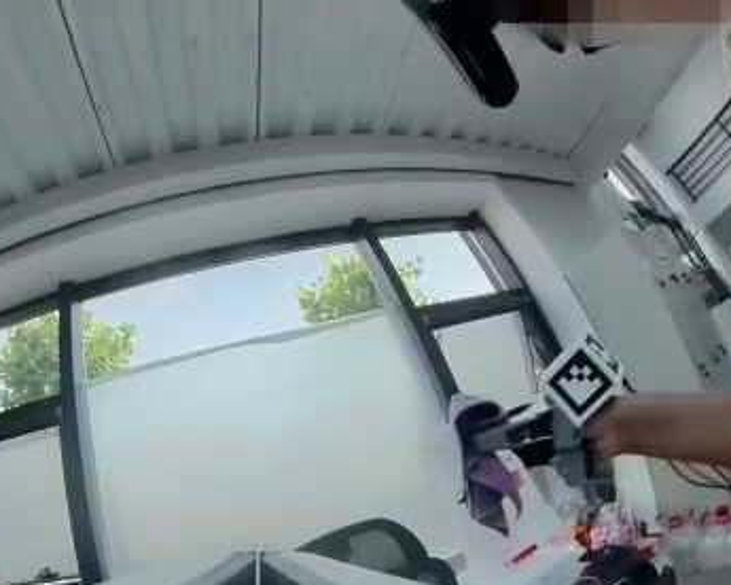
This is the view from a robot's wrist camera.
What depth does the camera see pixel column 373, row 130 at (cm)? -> The z-distance from the camera to pixel column 373, row 130 is 194.0 cm.
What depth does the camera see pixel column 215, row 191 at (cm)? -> The z-distance from the camera to pixel column 215, row 191 is 148.2 cm.
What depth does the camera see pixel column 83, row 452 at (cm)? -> The z-distance from the camera to pixel column 83, row 452 is 84.0 cm.
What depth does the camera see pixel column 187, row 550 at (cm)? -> The z-distance from the camera to pixel column 187, row 550 is 84.2 cm.
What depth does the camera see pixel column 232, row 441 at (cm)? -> The z-distance from the camera to pixel column 232, row 441 is 115.6 cm.
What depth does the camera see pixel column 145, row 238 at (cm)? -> The z-distance from the camera to pixel column 145, row 238 is 134.7 cm.
